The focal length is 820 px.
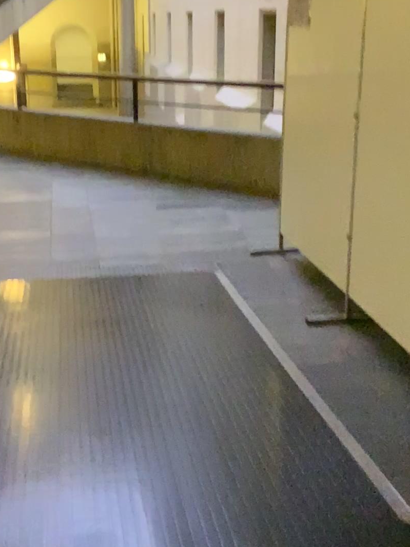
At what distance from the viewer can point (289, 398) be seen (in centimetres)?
310

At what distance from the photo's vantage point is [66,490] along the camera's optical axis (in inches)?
95.8

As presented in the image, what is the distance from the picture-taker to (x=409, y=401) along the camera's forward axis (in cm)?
336

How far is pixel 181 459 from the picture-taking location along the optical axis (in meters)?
2.63

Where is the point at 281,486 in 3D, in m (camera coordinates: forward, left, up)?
(2.47, -0.23, -0.63)

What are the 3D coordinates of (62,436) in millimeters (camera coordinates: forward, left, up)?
(2770, 482, -551)

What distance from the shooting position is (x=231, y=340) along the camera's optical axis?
3740 mm

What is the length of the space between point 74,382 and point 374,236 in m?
1.53

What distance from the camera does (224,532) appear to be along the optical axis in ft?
7.36

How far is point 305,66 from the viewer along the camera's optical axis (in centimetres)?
455

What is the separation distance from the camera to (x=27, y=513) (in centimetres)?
230

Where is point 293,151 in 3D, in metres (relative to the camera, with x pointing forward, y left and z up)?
(4.80, -0.52, 0.72)

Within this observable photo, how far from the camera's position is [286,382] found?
324cm
